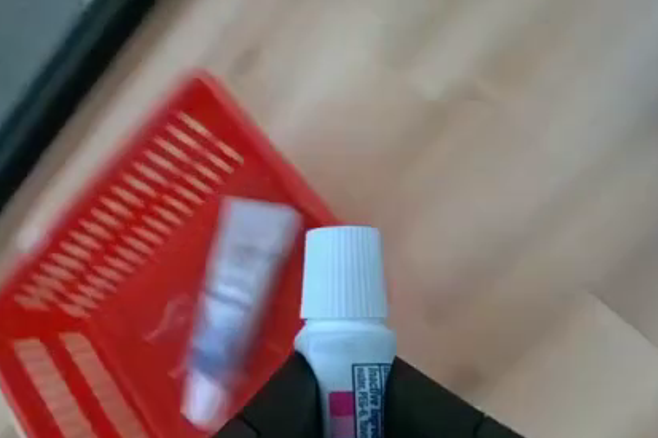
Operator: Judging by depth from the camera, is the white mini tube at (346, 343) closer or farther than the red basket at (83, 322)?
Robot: closer
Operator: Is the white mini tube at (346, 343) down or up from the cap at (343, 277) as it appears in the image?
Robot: down
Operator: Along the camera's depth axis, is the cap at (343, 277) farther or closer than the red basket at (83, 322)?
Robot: closer
